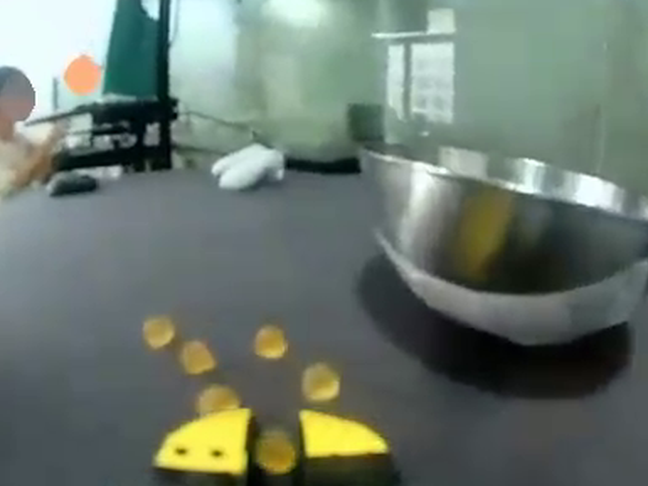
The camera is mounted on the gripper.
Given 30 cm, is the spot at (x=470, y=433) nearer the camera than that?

Yes

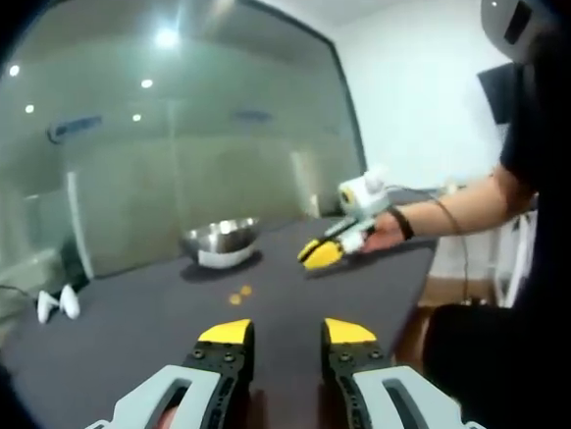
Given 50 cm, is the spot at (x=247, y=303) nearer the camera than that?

Yes

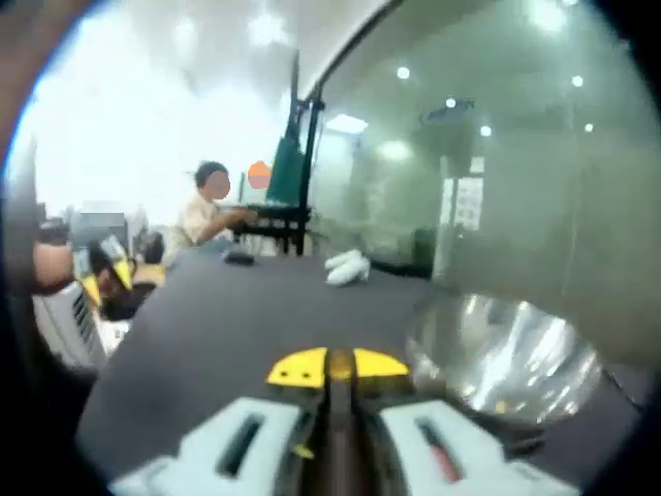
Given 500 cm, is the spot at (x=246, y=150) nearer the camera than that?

Yes

